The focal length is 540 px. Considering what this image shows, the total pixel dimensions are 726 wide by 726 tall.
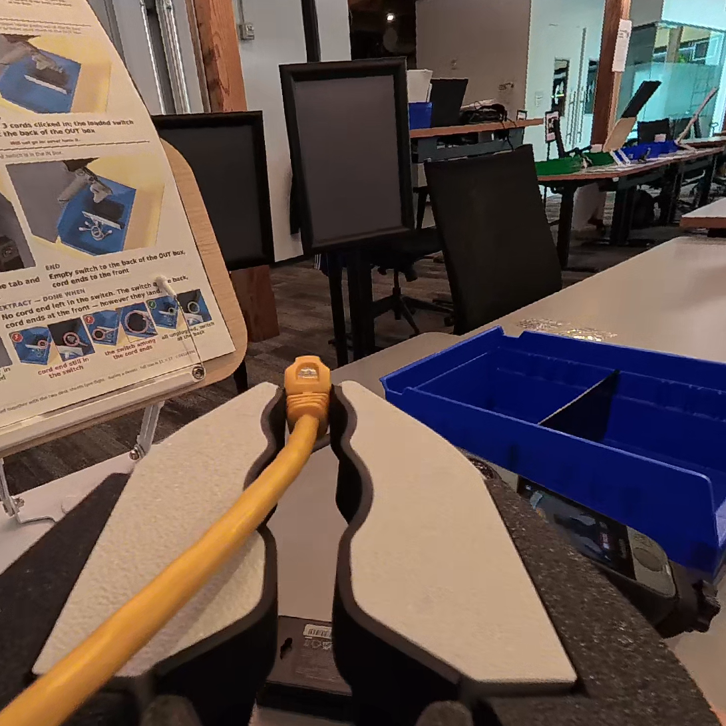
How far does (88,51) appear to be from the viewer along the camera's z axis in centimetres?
49.5

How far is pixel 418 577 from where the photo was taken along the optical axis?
7.5cm

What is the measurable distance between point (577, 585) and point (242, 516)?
0.163 feet

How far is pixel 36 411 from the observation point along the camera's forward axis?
389mm

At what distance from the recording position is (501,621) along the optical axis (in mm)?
69

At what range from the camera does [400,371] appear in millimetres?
552

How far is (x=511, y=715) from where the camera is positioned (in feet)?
0.191

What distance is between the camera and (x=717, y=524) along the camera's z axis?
383 millimetres

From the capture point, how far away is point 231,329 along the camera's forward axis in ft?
1.716

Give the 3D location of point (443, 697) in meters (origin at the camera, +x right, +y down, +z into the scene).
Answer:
(0.009, 0.040, 0.061)

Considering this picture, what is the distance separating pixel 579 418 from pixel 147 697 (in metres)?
0.535

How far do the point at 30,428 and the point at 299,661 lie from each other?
25.7 centimetres

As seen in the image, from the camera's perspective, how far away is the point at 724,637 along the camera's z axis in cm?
35.3

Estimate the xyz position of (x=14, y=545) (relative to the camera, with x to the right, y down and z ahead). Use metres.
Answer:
(-0.327, 0.172, 0.456)

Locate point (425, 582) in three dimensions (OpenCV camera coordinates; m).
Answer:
(0.009, 0.032, 0.074)
